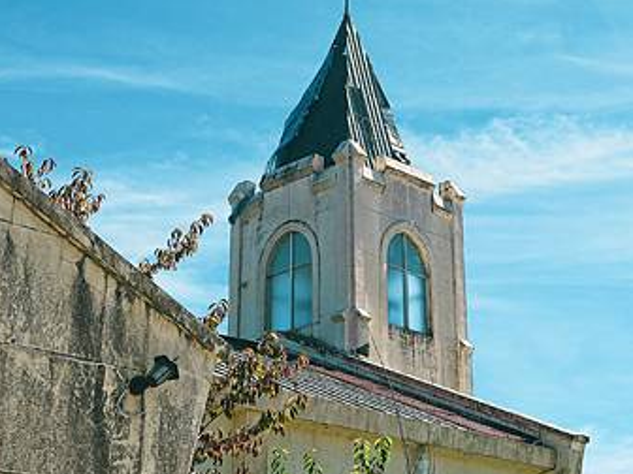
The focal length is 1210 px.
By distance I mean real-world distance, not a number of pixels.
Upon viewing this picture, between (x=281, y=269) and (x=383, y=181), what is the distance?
2903mm

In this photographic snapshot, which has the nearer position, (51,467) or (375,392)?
(51,467)

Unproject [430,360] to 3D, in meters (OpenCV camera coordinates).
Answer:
(2.39, 2.58, 25.50)

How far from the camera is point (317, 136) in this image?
91.3 feet

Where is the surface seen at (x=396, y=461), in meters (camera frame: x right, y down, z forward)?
(1.03, 2.89, 15.68)

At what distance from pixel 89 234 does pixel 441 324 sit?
17893mm

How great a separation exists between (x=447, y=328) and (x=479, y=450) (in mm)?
9613

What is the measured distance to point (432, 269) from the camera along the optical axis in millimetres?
26344

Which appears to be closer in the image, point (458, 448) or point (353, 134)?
point (458, 448)

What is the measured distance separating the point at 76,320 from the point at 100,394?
55 centimetres

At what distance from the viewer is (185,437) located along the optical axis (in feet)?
30.1

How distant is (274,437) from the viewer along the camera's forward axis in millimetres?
14315

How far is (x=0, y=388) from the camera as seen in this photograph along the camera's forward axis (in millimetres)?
8287

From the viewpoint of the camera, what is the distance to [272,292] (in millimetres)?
26237

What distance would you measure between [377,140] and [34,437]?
19782mm

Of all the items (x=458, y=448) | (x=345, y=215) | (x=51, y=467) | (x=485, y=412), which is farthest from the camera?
(x=345, y=215)

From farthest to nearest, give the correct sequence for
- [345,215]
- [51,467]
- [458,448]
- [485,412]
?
1. [345,215]
2. [485,412]
3. [458,448]
4. [51,467]

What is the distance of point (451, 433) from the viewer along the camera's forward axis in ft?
53.2

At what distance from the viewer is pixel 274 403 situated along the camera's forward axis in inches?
544

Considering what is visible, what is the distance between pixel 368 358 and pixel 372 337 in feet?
2.41

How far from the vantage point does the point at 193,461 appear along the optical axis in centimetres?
990

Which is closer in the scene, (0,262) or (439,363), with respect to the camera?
(0,262)

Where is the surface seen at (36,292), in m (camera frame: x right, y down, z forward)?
(-1.95, 0.39, 8.60)
